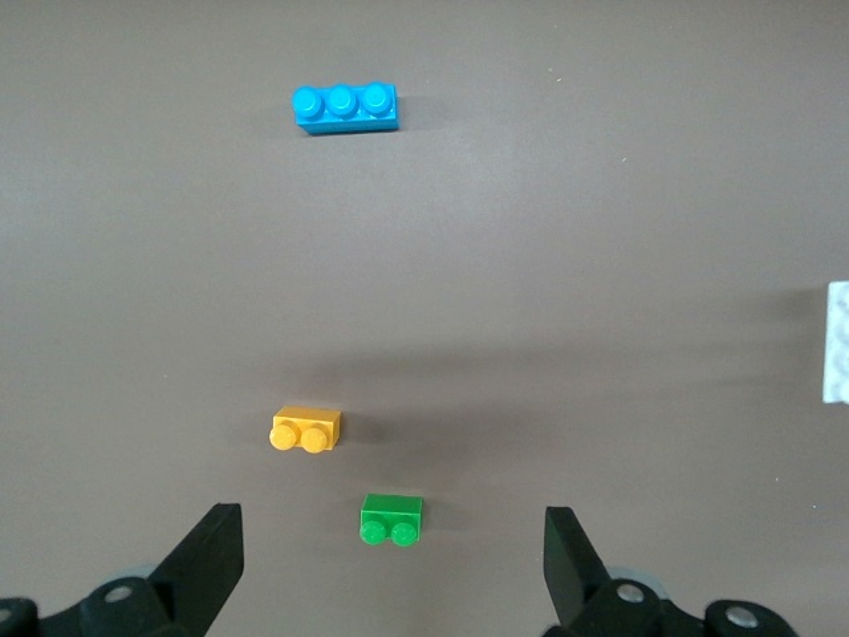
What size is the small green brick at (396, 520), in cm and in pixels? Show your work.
Real span ~ 6.3 cm
Edges: (360, 518), (421, 522)
Span in the image = sqrt((421 - 360)**2 + (522 - 518)**2) = 61 px
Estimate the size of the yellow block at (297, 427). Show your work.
Real span ~ 6.6 cm
Edges: (273, 425), (339, 433)
Span in the image = sqrt((339 - 273)**2 + (433 - 425)**2) = 66 px
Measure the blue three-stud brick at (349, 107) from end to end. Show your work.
Real span ~ 9.1 cm
Edges: (295, 111), (396, 105)
Span in the image = sqrt((396 - 295)**2 + (111 - 105)**2) = 101 px
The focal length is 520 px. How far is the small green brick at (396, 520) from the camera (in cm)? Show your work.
Distance from the camera = focal length * real span / span in the image = 520 * 6.3 / 61 = 53.7 cm
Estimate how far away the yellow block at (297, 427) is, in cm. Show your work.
Distance from the camera = focal length * real span / span in the image = 520 * 6.6 / 66 = 52.0 cm
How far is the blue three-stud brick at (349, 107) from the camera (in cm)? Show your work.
Distance from the camera = focal length * real span / span in the image = 520 * 9.1 / 101 = 46.9 cm
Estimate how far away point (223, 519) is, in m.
0.137
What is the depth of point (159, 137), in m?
0.518
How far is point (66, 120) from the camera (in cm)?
51.8
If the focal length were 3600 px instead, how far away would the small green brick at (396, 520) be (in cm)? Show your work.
Distance from the camera = focal length * real span / span in the image = 3600 * 6.3 / 61 = 371.8 cm
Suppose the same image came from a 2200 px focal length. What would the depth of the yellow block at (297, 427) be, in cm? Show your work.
Distance from the camera = focal length * real span / span in the image = 2200 * 6.6 / 66 = 220.0 cm
